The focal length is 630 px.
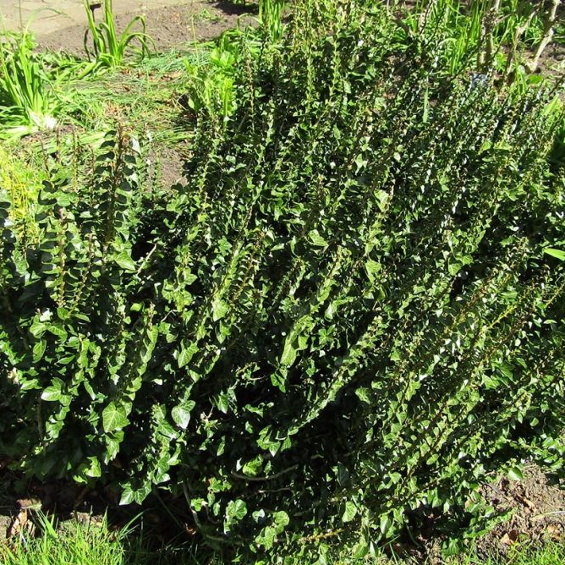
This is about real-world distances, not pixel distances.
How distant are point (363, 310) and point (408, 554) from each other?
3.34ft

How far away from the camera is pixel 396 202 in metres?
2.63

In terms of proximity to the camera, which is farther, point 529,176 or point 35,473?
point 529,176

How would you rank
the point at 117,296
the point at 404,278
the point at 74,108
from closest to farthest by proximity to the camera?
the point at 117,296, the point at 404,278, the point at 74,108

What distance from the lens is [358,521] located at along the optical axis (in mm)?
2118

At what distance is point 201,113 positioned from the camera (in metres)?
2.60

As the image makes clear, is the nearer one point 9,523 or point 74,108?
point 9,523

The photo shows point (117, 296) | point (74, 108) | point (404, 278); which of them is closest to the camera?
point (117, 296)

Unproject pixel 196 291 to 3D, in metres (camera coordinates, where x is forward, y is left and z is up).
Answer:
(2.39, 0.32, -0.03)

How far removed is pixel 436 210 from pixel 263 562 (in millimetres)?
1498

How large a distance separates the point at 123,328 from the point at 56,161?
1064mm

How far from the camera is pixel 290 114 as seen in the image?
295 cm

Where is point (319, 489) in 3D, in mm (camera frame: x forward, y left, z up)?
(2208, -128, -715)

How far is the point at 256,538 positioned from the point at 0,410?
3.48 ft

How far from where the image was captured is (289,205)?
2.70 m

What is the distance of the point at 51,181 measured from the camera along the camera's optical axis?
2056 mm

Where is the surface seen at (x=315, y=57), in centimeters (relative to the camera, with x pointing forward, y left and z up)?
(306, -16, 110)

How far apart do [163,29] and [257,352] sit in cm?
477

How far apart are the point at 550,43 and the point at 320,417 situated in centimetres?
490

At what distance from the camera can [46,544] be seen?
7.70 ft

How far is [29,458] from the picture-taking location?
2.28 metres

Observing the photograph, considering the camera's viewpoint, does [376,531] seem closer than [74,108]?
Yes

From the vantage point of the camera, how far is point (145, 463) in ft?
7.02
